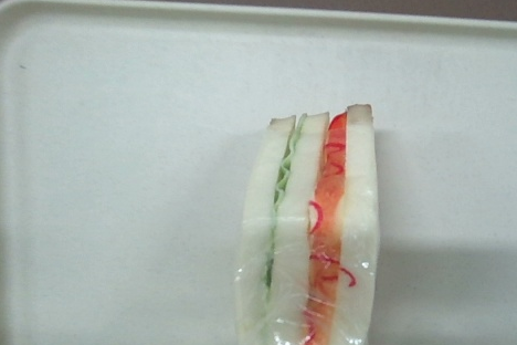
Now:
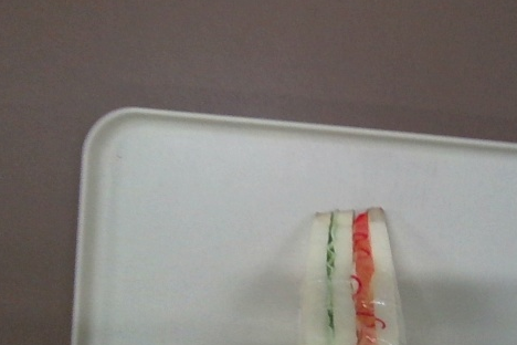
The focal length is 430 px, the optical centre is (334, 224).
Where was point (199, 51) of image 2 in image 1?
out of view
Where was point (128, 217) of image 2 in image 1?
[43, 147]
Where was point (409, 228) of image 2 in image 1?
[407, 145]
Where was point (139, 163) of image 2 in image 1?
[50, 74]
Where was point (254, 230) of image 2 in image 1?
[208, 157]
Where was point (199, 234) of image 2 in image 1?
[137, 166]
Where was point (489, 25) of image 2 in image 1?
out of view
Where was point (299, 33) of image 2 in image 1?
out of view
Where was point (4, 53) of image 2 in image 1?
out of view
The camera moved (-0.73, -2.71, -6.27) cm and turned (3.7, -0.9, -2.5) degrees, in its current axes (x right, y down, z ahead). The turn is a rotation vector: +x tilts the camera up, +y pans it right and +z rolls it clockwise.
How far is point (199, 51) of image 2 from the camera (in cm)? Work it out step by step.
Match in image 1: out of view, so can't triangulate
Estimated depth ≈ 28.4 cm
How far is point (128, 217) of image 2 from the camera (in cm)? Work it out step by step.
Match in image 1: (43, 147)
Lens distortion: small
With the camera's turn undone = (43, 147) rotated by (-3.7, 0.9, 2.5) degrees = (59, 164)
Shift in x = 59 - 128 = -69 px
Pixels from centre = 59 - 334 = -275 px
Depth = (focal length * move right - pixels from centre * move ahead) / shift = (430 * (-0.73) - (-275) * (-6.27)) / (-69) = (-313.9 - 1724.25) / (-69) = -2038.15 / (-69) = 29.5 cm
